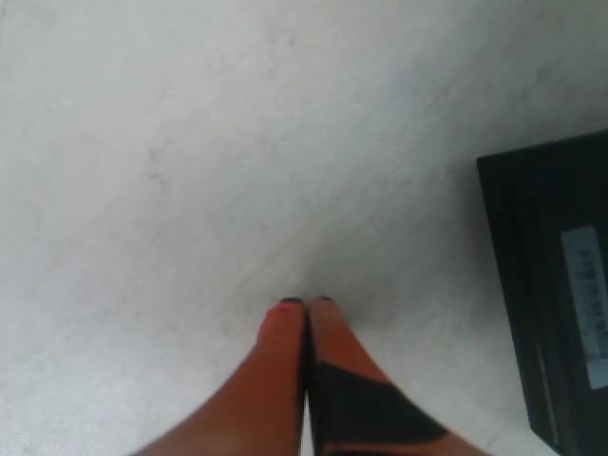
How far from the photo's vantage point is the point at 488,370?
0.445ft

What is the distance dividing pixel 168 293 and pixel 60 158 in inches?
1.80

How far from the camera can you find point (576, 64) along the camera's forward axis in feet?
0.445

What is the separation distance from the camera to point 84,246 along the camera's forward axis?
125mm

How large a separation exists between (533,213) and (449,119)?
0.035 metres

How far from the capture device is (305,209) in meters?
0.130

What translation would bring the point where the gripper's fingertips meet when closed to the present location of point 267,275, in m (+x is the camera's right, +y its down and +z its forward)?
(-0.011, -0.013, 0.010)

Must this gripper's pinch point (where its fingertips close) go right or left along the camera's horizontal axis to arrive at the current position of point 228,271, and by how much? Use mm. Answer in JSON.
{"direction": "left", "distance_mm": 22}

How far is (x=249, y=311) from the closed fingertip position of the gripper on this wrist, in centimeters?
1.9

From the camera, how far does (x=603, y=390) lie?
0.376ft

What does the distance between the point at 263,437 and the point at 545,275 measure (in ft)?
0.277

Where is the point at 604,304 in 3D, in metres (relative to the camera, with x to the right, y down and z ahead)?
(0.072, 0.023, 0.113)

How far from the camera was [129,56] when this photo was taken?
4.93 inches

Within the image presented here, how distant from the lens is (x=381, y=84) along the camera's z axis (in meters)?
0.131

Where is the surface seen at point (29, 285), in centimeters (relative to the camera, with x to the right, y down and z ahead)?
(-7.2, 2.1, 12.4)

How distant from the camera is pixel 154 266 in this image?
0.417 ft

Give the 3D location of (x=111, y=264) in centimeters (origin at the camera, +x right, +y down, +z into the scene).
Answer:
(-5.1, 1.6, 12.6)

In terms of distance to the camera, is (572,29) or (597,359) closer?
(597,359)

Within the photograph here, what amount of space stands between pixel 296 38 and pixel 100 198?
0.224 ft

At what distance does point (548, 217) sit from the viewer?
113mm

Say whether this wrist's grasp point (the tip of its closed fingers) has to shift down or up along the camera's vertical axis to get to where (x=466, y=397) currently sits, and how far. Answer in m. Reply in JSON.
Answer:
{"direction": "down", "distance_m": 0.023}

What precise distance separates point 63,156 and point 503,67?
0.123 meters
